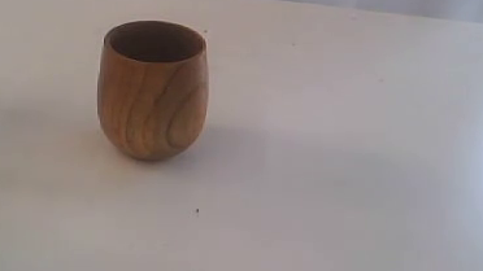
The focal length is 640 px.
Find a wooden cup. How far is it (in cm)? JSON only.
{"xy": [152, 92], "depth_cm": 39.6}
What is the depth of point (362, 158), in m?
0.460
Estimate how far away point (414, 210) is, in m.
0.412
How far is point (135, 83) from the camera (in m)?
0.395
